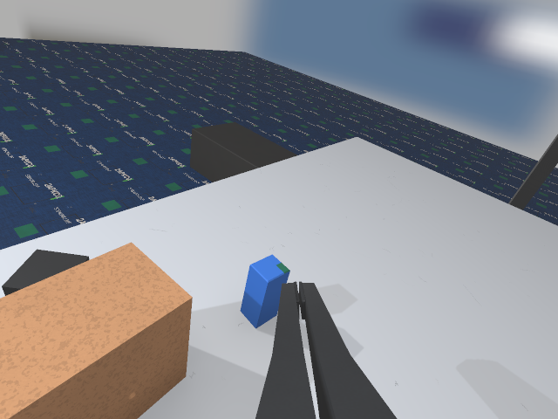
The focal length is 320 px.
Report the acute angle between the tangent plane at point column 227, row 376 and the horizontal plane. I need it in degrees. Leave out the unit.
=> 0
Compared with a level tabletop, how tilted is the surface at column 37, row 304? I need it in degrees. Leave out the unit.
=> 0
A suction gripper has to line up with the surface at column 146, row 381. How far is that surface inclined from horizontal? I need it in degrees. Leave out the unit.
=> 90
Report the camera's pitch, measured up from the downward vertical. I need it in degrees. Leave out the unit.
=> 57
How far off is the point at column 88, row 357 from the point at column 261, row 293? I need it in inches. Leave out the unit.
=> 4.7
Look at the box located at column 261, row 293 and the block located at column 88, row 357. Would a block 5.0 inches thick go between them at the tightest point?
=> no
